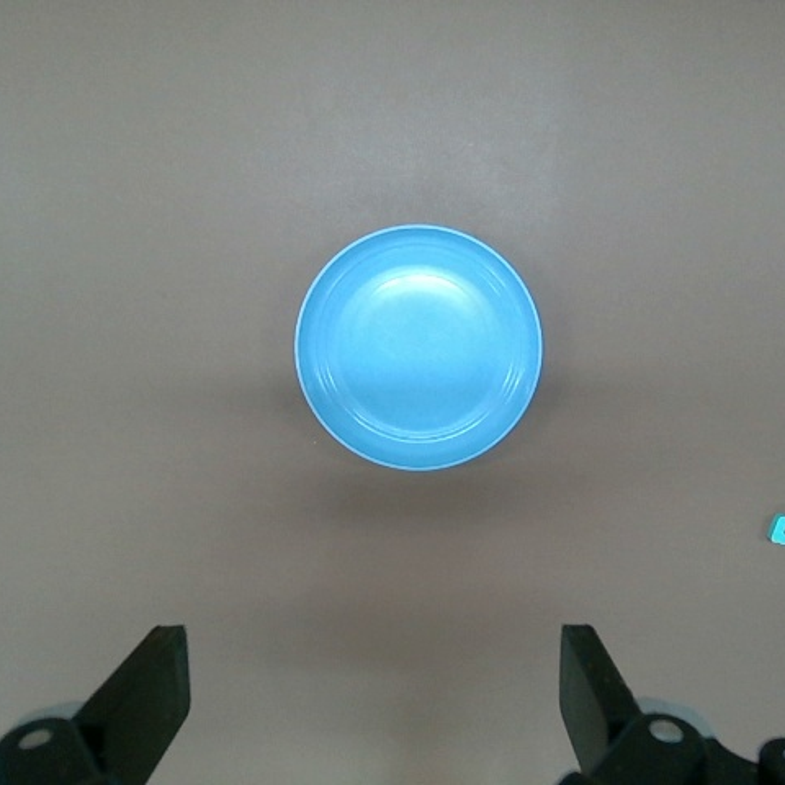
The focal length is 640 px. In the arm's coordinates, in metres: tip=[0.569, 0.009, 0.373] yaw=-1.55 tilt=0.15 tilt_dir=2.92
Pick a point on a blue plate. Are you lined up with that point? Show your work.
Blue plate: pixel (417, 347)
Spot straight below the gripper: (419, 368)
Offset right in the picture ≈ -0.001 m
Offset up in the picture ≈ 0.017 m
Picture right, in the arm's axes = (cos(yaw), sin(yaw)) = (cos(-1.55), sin(-1.55)) = (0.021, -1.000)
Picture up, in the arm's axes = (-sin(yaw), cos(yaw)) = (1.000, 0.021)
Move = offset right × picture right + offset up × picture up = -0.001 × (0.021, -1.000) + 0.017 × (1.000, 0.021) = (0.017, 0.001) m
Goal = tip + move = (0.569, 0.009) + (0.017, 0.001) = (0.586, 0.010) m
Length of the move = √(0.017² + 0.001²) = 0.017 m
Lined up (within 0.02 m)? 0.017 < 0.02, so yes
